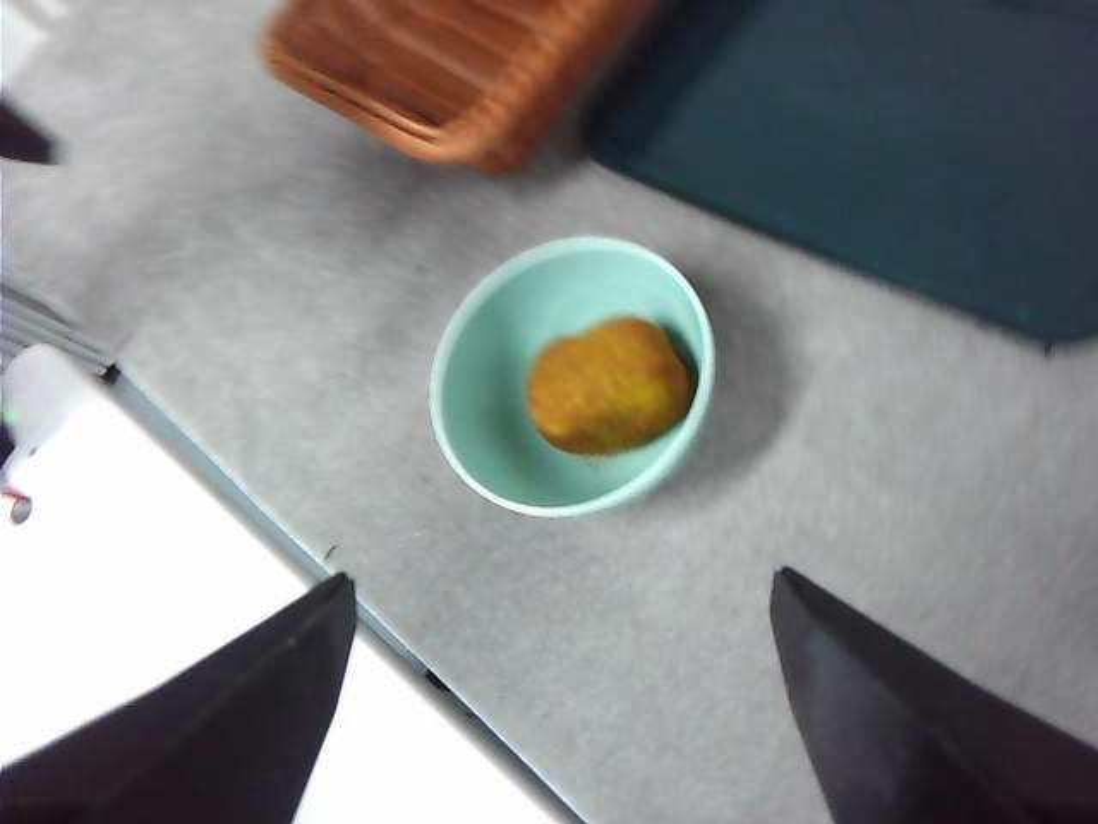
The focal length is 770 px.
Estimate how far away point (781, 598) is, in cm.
11.6
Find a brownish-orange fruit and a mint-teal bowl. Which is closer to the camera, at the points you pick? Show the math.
Brownish-orange fruit: at (608, 387), depth: about 30.7 cm
Mint-teal bowl: at (567, 284), depth: about 34.4 cm
Comparison: 30.7 < 34.4
Answer: brownish-orange fruit
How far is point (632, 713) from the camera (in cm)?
31.3
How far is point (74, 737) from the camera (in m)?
0.078
